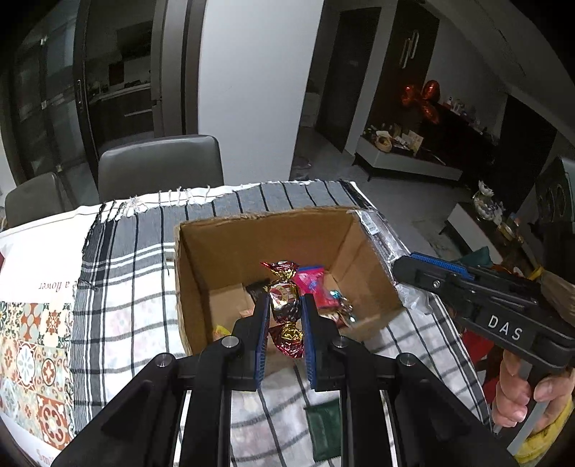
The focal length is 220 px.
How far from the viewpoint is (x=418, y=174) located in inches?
100.01

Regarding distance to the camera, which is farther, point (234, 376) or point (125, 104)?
point (125, 104)

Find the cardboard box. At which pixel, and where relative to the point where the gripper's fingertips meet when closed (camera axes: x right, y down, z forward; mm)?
(200, 251), offset (-100, -26, 119)

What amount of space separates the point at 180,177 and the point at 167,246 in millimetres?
229

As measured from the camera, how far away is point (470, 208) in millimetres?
1478

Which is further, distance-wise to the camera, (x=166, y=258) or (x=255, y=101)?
(x=255, y=101)

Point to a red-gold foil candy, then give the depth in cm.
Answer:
(285, 305), 11.0 cm

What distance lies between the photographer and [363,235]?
282 millimetres

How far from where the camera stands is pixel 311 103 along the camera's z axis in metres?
2.823

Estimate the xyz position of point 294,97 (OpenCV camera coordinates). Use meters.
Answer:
(0.054, -0.828, 1.053)

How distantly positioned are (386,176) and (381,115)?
0.738 m

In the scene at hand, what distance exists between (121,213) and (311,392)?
528 millimetres

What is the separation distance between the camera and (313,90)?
2.733 meters

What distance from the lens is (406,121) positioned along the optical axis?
6.549 feet

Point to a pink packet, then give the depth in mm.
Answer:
[310,284], 321 mm

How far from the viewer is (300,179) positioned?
5.392 feet

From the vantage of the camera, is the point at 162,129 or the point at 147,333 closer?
the point at 147,333

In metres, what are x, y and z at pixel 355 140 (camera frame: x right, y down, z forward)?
(0.831, -1.220, 2.307)

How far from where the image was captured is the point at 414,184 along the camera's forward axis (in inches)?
94.74

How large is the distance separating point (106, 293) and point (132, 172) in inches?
13.36
